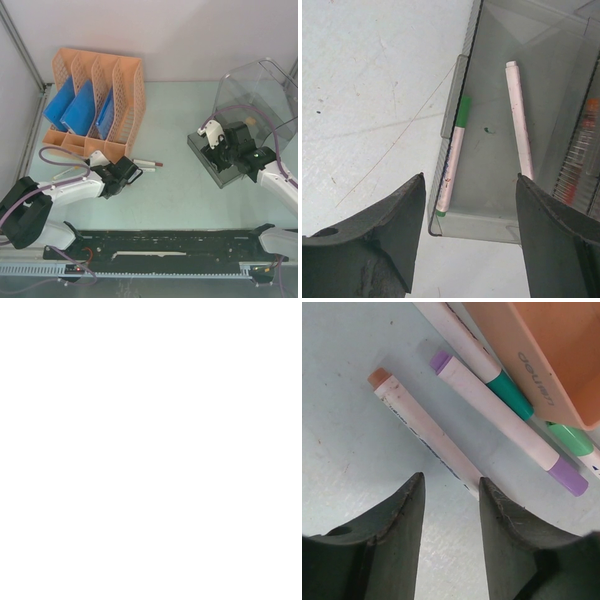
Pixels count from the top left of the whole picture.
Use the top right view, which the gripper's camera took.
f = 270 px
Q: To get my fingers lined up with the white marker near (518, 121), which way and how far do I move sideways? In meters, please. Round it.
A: Right: 0.05 meters
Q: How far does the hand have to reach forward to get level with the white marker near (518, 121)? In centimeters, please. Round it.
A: 11 centimeters
